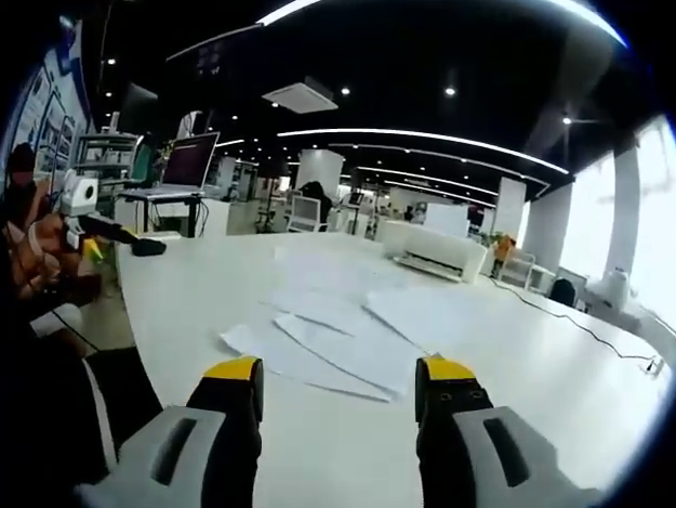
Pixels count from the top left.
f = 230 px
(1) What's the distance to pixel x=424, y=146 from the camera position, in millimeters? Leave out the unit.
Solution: 4493
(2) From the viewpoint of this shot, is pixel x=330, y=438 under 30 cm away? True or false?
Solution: true
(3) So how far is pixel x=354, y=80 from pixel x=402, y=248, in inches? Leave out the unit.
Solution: 121
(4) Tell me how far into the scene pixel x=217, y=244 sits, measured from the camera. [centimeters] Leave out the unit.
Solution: 64
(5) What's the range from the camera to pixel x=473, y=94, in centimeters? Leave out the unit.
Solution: 216
